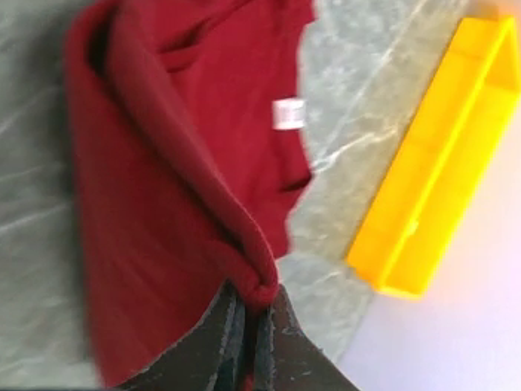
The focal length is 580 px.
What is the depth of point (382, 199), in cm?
72.8
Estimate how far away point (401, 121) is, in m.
0.707
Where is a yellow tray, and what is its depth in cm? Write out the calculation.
Pixel: (474, 92)
Endpoints: (377, 290), (510, 18)
Size in the image = sqrt((510 - 377)**2 + (290 - 18)**2) = 303 px
Actual size ~ 36.3 cm
Depth = focal length * actual size / size in the image = 580 * 36.3 / 303 = 69.5 cm
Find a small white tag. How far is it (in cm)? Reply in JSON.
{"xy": [287, 109], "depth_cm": 46.5}
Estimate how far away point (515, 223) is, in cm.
89.3
